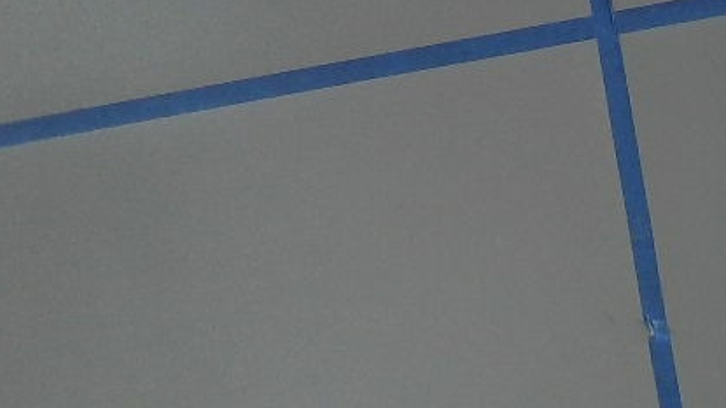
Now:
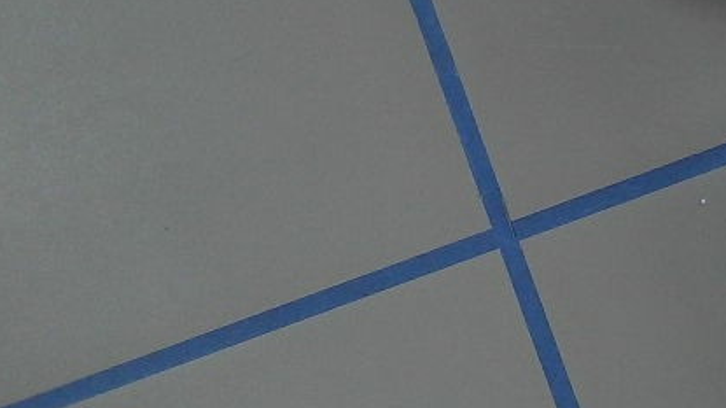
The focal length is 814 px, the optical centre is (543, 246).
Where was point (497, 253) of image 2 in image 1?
[593, 42]
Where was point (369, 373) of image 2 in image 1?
[438, 147]
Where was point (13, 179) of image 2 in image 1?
out of view
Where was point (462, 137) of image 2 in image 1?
out of view
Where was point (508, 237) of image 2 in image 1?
[607, 28]
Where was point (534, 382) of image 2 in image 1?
[607, 186]
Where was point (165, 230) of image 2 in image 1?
out of view
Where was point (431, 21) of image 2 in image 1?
out of view
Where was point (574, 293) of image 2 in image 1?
[667, 100]
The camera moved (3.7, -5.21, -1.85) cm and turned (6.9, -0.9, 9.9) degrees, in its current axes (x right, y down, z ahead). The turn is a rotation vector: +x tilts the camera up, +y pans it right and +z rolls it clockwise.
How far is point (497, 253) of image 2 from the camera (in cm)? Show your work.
Same point in image 1: (593, 42)
Lens distortion: small
With the camera's turn undone = (593, 42) rotated by (-6.9, 0.9, -9.9) degrees = (578, 137)
Disparity in y = 137 - 253 = -116 px
Pixels from centre = 137 - 246 = -109 px
Depth = (focal length * move down - pixels from centre * move ahead) / disparity = (814 * (-5.21) - (-109) * (-1.85)) / (-116) = (-4240.94 - 201.65) / (-116) = -4442.59 / (-116) = 38.3 cm
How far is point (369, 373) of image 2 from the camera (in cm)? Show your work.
Same point in image 1: (438, 147)
Lens distortion: small
With the camera's turn undone = (438, 147) rotated by (-6.9, 0.9, -9.9) degrees = (445, 263)
Disparity in y = 263 - 373 = -110 px
Pixels from centre = 263 - 246 = 17 px
Depth = (focal length * move down - pixels from centre * move ahead) / disparity = (814 * (-5.21) - 17 * (-1.85)) / (-110) = (-4240.94 - (-31.45)) / (-110) = -4209.49 / (-110) = 38.3 cm
